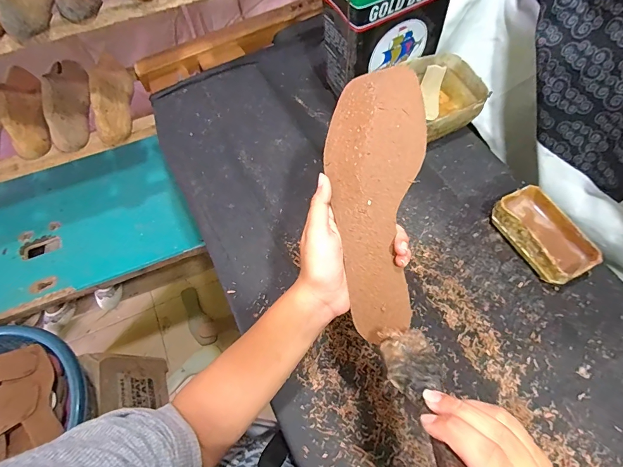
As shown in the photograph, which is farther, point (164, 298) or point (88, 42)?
point (164, 298)

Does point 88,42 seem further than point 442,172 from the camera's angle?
Yes

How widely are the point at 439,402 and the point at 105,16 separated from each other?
0.619 m

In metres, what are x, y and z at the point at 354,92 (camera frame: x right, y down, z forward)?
(0.038, -0.125, 0.318)

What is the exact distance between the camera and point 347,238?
0.312 m

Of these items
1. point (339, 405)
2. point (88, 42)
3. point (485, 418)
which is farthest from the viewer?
point (88, 42)

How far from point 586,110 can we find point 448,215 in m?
0.280

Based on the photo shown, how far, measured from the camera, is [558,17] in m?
0.558

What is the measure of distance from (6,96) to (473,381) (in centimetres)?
86.2

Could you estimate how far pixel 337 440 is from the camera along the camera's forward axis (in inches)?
15.54

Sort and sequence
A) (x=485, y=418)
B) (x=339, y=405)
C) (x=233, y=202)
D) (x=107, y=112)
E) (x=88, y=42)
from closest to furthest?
(x=485, y=418)
(x=339, y=405)
(x=233, y=202)
(x=107, y=112)
(x=88, y=42)

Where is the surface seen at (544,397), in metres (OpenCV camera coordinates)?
(0.278, 0.196, 0.430)

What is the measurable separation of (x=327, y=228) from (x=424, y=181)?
0.319 meters

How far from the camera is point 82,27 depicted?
49.5cm

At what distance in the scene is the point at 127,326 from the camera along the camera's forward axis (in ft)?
4.662

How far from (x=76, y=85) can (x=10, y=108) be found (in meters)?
0.118

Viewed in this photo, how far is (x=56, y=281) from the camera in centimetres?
79.0

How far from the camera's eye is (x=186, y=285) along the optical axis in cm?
140.2

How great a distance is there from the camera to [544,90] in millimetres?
596

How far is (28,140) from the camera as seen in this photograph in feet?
2.019

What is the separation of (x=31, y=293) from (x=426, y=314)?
0.825 meters

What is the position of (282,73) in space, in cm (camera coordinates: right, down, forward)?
(-5.8, -31.1, 69.3)
